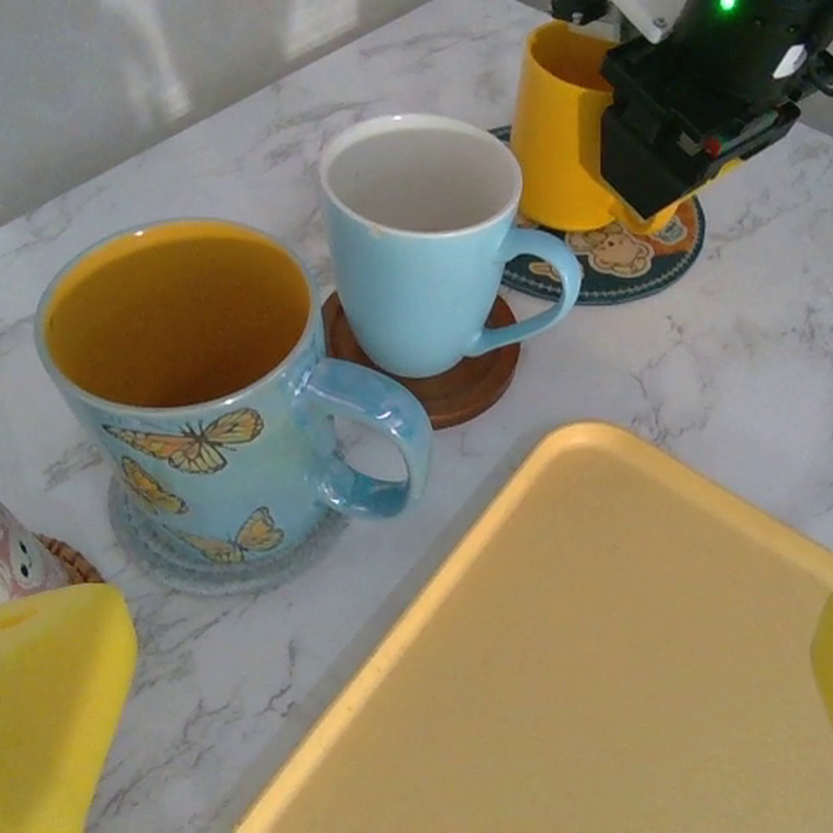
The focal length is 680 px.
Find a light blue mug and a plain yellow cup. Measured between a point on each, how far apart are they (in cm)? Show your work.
Light blue mug: pixel (426, 243), depth: about 25.7 cm
Plain yellow cup: pixel (559, 127), depth: about 36.2 cm
Offset in the image plane: about 11.0 cm
Depth offset = 36.2 - 25.7 = 10.5 cm
Total distance = sqrt(offset in the image plane^2 + depth offset^2) = sqrt(11.0^2 + 10.5^2) = 15.2 cm
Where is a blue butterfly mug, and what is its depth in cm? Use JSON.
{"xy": [193, 384], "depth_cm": 28.5}
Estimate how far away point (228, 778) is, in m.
0.246
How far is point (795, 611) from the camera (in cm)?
29.6
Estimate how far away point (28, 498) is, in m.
0.301
